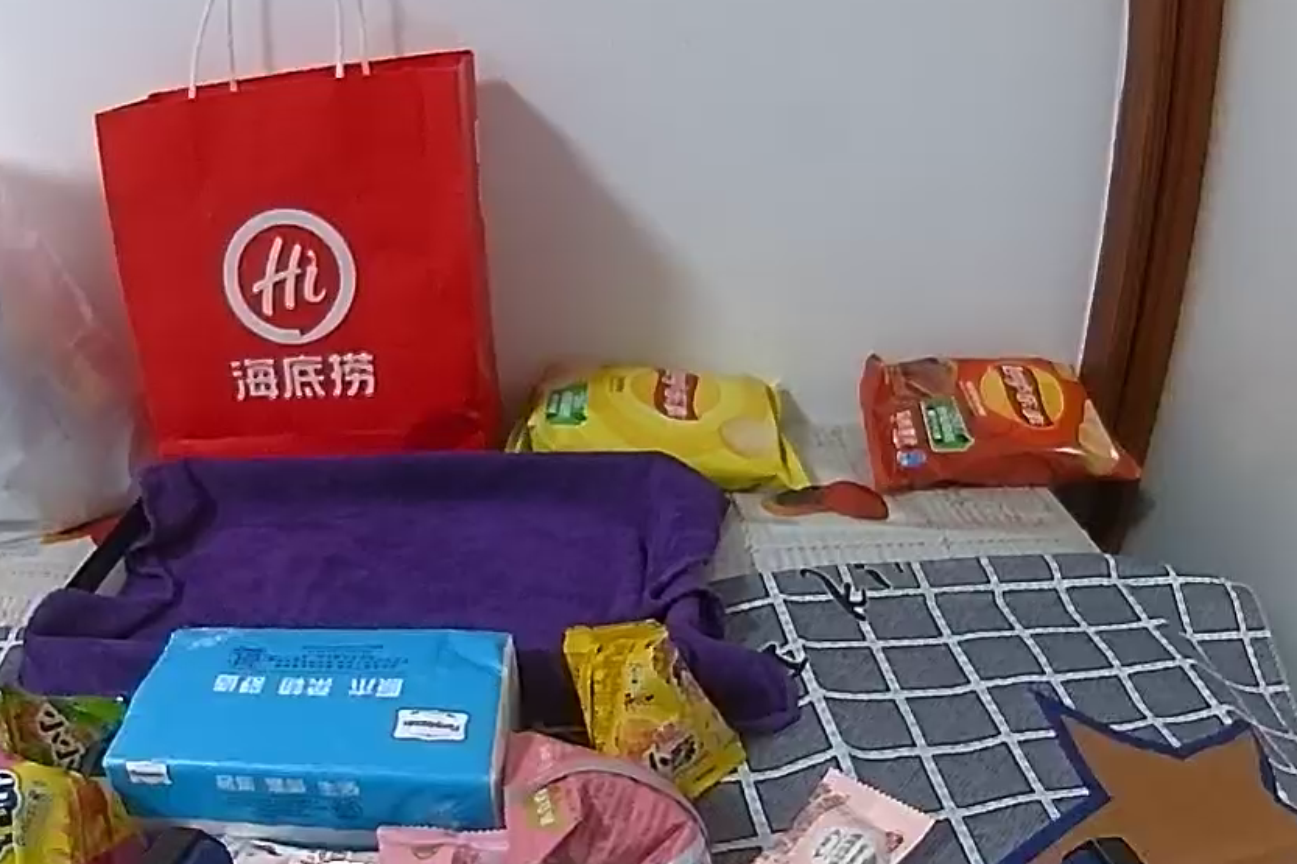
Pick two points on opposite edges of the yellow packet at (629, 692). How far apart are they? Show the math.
Real span ≈ 8.3 cm
Endpoints: (585, 628), (700, 796)
Span in pixels = √((700 − 585)² + (796 − 628)²) = 204 px
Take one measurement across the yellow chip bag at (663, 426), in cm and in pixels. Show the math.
Real span ≈ 17.4 cm
Endpoints: (524, 413), (792, 438)
Span in pixels = √((792 − 524)² + (438 − 413)²) = 269 px
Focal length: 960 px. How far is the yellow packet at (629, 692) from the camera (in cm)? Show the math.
Depth = focal length × real span / span in pixels = 960 × 8.3 / 204 = 39.1 cm
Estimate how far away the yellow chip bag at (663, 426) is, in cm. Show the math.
Depth = focal length × real span / span in pixels = 960 × 17.4 / 269 = 62.1 cm
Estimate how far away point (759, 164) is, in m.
0.605
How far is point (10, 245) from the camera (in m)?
0.484
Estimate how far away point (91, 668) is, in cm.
40.0
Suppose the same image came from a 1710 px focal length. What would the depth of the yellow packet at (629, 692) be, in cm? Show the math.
Depth = focal length × real span / span in pixels = 1710 × 8.3 / 204 = 69.6 cm
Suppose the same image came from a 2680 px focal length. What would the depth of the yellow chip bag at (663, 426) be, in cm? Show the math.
Depth = focal length × real span / span in pixels = 2680 × 17.4 / 269 = 173.4 cm
